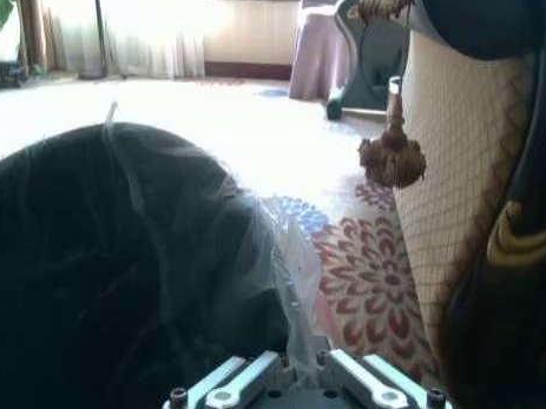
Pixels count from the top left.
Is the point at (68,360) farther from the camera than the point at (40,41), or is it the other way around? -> The point at (40,41), it's more distant.
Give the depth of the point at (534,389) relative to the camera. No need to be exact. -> Roughly 631 millimetres.
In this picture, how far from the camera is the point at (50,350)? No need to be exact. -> About 215 millimetres from the camera.
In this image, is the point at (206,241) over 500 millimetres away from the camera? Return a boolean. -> false
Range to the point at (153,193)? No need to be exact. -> I'd say 220 millimetres.
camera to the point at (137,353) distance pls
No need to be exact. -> Roughly 224 millimetres.
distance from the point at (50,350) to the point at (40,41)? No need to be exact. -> roughly 3494 millimetres
